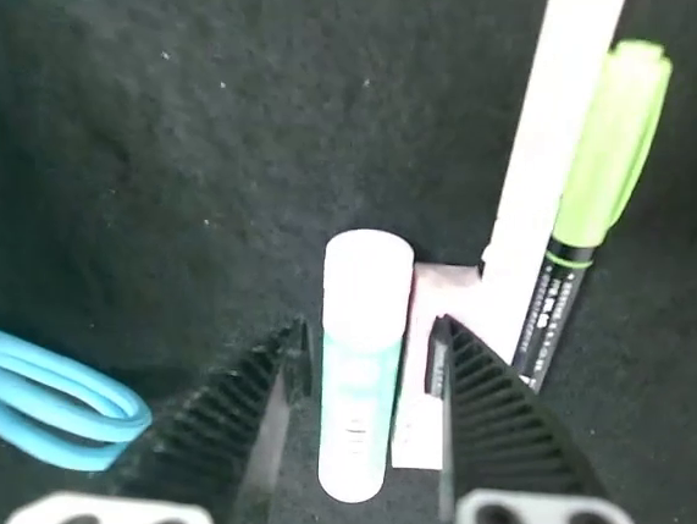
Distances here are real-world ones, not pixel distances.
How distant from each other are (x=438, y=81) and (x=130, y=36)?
6.3 centimetres

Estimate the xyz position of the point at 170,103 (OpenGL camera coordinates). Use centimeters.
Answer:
(-3.8, 3.4, -12.0)

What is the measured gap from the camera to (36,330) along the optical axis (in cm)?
15.8

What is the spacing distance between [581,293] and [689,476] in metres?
0.088

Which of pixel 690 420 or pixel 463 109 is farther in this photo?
pixel 690 420

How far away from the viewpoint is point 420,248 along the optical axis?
136 millimetres

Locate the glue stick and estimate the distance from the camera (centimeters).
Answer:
[360, 367], 13.7 centimeters

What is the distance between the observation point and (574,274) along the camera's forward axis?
127mm

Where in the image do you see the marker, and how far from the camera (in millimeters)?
[596,209], 118 millimeters

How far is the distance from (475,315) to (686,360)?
63 millimetres

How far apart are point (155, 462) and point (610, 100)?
10.4 centimetres

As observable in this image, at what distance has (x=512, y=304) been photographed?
0.136 m

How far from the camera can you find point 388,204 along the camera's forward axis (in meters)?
0.130

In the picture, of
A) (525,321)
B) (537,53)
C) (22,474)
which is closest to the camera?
(537,53)

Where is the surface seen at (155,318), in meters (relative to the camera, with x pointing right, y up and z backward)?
(-0.053, -0.016, -0.153)

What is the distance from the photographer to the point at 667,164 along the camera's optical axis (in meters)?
0.120

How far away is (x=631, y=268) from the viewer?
0.135 m

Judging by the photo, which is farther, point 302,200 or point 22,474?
point 22,474

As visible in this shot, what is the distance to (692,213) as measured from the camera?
0.414 ft
